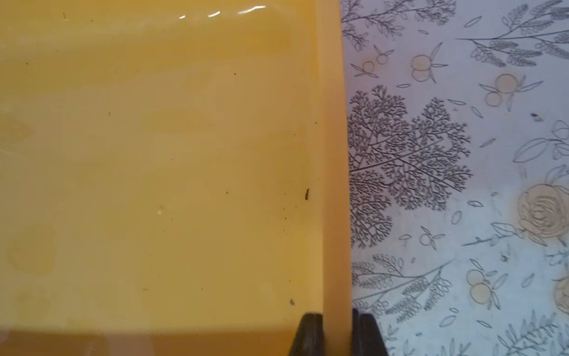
**Question:** Tell me the distance from the viewpoint to the yellow storage box located at (81, 123). Use a full sentence.
**Answer:** From where the picture was taken, the yellow storage box located at (81, 123) is about 211 mm away.

**Question:** Find the real distance, not the image one, between the yellow storage box located at (81, 123) and the surface at (397, 111). Use a full sentence.
**Answer:** The real-world distance between the yellow storage box located at (81, 123) and the surface at (397, 111) is approximately 191 mm.

**Question:** Depth of the surface at (287, 298) from the viewer? Use a full sentence.
**Answer:** The surface at (287, 298) sits 169 mm from the camera.

**Question:** The surface at (133, 217): more than 420 mm from the lens or not? Write 1 for yes and 0 for no.
**Answer:** 0

**Question:** Please determine whether the surface at (357, 316) is closer to the camera than the surface at (219, 266). Write 1 for yes and 0 for no.
**Answer:** 1

**Question:** Any idea how far the surface at (133, 217) is from the surface at (219, 266)? Use a full sentence.
**Answer:** A straight line from the surface at (133, 217) to the surface at (219, 266) would be 58 mm long.

**Question:** From the camera's point of view, is the surface at (397, 111) or the surface at (100, 212) farther away? Use a full sentence.
**Answer:** Of the surface at (100, 212) and the surface at (397, 111), the one farther from the camera is the surface at (100, 212).

